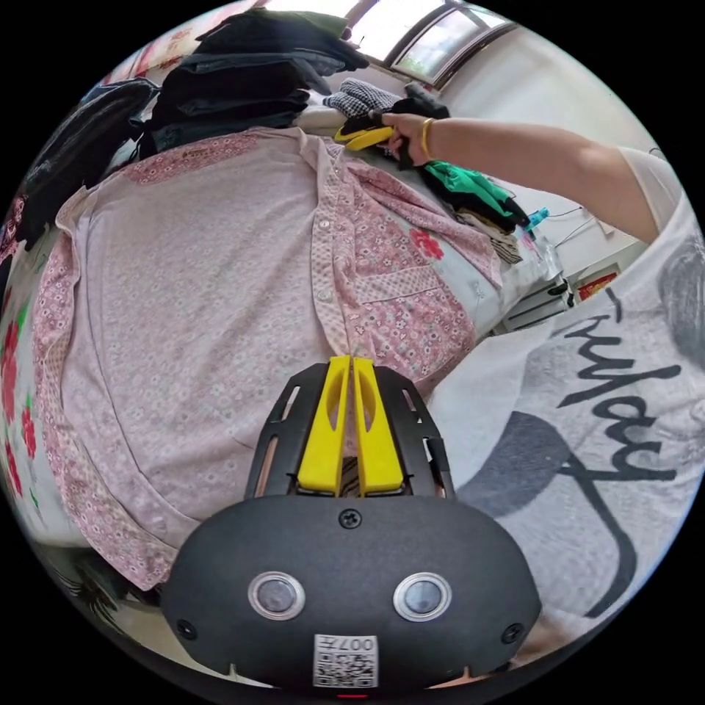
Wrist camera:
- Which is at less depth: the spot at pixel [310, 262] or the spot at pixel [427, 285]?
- It looks like the spot at pixel [310, 262] is nearer.
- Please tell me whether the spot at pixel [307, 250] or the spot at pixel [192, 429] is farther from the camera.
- The spot at pixel [307, 250] sits farther back.
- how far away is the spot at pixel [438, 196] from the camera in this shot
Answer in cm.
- The spot at pixel [438, 196] sits about 44.1 cm away.
